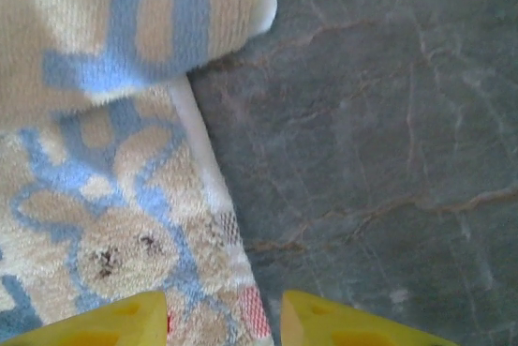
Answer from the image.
Camera frame vertical offset sign from the tool axis for the cloth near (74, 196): up
axial distance tip to the cloth: 0.033 m
lateral gap from the gripper to the cloth: 0.048 m to the left
